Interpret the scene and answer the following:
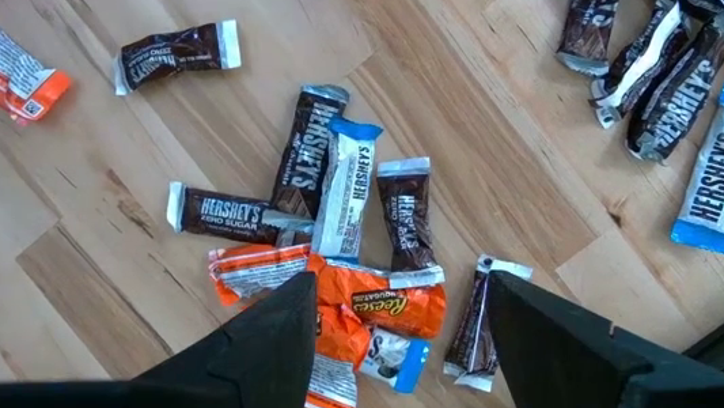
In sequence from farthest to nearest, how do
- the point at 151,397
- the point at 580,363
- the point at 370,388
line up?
the point at 370,388 → the point at 580,363 → the point at 151,397

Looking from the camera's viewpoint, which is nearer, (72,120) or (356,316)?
(356,316)

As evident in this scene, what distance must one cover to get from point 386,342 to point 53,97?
0.809 ft

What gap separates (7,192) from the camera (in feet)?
0.923

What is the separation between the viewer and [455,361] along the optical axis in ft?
0.870

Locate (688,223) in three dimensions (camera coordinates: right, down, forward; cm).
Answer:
(18.9, 1.1, 25.1)

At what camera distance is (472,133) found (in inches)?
10.43

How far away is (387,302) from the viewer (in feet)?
0.833

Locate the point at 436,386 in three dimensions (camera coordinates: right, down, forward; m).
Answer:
(0.047, 0.114, 0.272)

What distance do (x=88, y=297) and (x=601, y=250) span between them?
1.057 ft

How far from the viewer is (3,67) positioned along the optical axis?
262mm

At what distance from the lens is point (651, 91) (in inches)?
9.85

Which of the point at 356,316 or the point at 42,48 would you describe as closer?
the point at 356,316

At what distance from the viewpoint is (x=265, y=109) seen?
271mm

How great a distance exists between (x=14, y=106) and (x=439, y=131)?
25.3cm

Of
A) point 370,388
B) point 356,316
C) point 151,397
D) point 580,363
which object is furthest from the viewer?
point 370,388

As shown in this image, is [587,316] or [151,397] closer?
[151,397]

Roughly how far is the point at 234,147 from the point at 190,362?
22.4cm

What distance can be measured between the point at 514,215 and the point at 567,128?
0.060 m

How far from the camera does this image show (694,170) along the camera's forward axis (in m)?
0.255

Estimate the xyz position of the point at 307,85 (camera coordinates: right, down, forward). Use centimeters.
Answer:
(-3.3, -7.1, 26.8)

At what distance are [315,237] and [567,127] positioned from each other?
6.39 inches

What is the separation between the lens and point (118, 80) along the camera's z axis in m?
0.270
